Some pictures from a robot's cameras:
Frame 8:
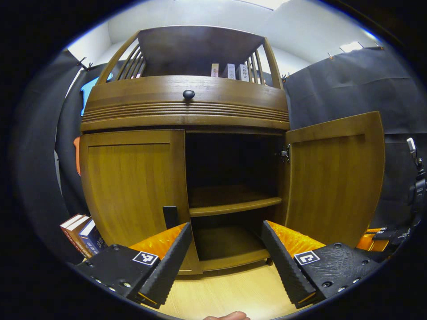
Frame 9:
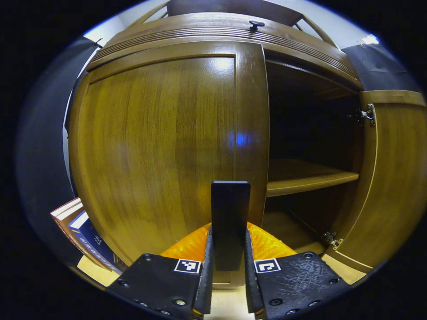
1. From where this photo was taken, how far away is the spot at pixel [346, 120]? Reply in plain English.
20.4 centimeters from the camera.
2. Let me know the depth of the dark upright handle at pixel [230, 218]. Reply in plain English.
11.4 centimeters, roughly.
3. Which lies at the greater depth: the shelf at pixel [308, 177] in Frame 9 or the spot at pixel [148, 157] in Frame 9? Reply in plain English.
That would be the shelf at pixel [308, 177] in Frame 9.
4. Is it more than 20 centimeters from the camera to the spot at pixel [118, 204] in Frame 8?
Yes
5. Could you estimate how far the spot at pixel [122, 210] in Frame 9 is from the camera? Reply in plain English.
I'd estimate 15.9 centimeters.
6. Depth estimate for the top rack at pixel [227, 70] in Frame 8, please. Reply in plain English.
Its depth is about 54.4 centimeters.
